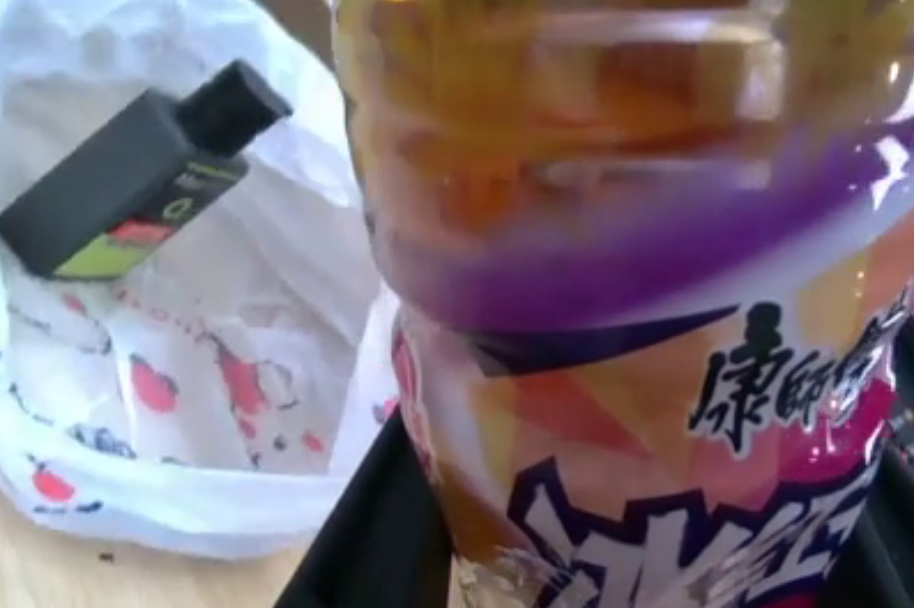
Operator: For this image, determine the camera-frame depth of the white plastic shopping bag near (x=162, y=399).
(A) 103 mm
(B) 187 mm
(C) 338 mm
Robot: C
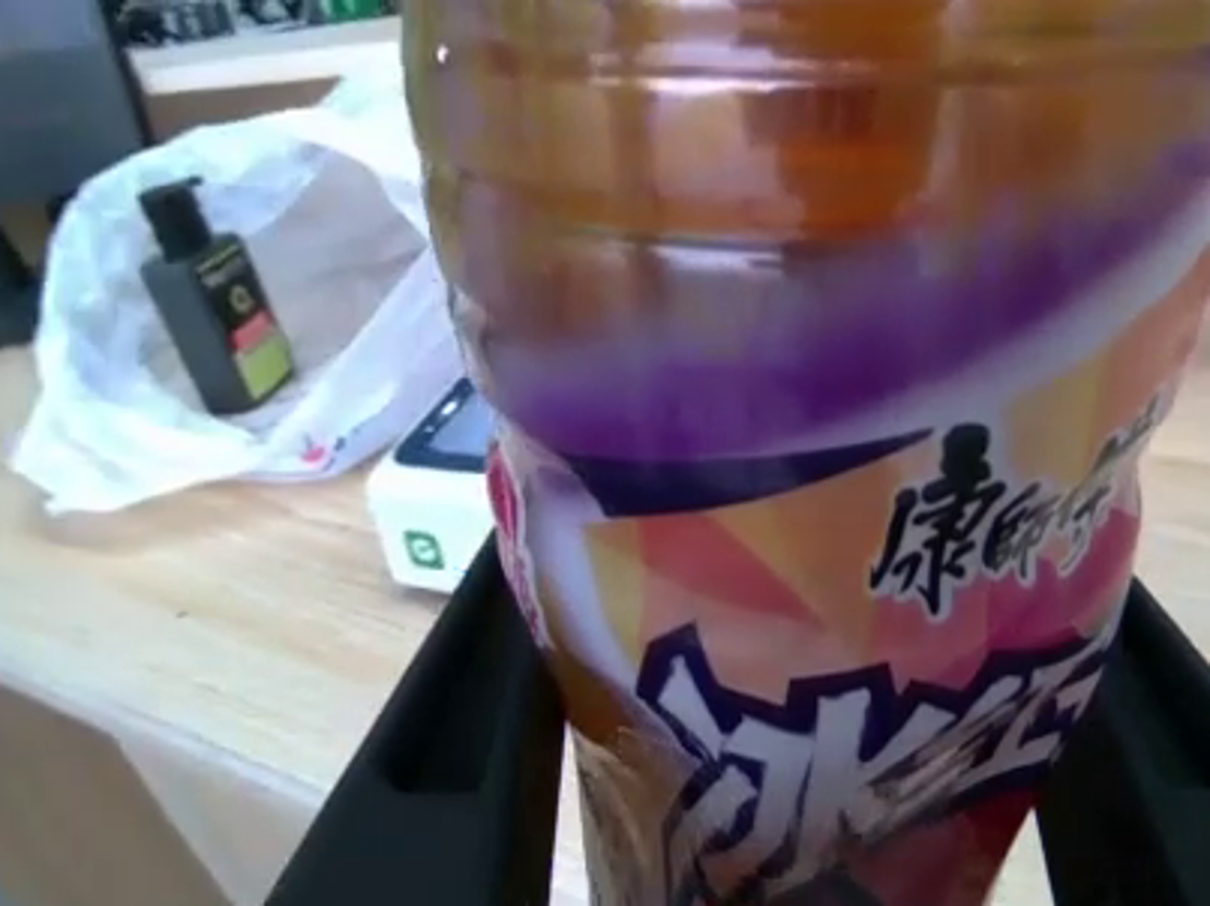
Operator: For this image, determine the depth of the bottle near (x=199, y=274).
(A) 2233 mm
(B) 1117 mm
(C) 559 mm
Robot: C
